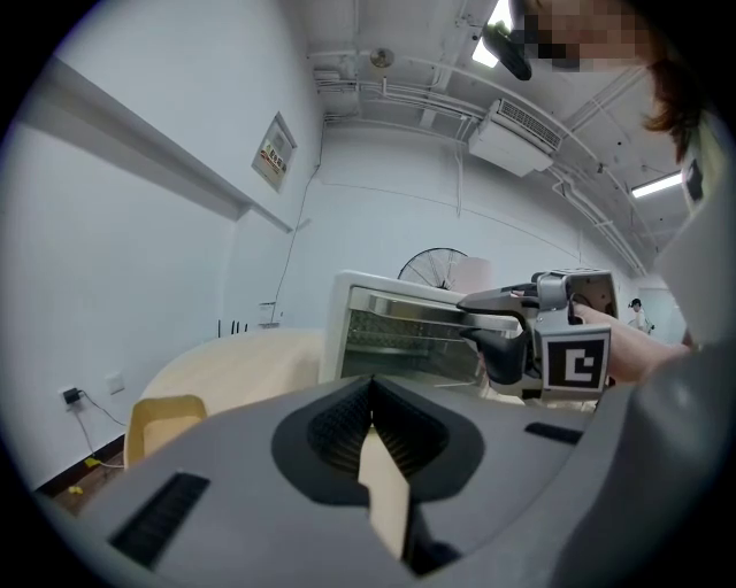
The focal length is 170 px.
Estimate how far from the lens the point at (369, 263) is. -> 1.77 meters
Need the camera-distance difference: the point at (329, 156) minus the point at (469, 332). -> 1.51 meters
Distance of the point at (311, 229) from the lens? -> 1.76 meters
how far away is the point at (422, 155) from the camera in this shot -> 1.74 meters
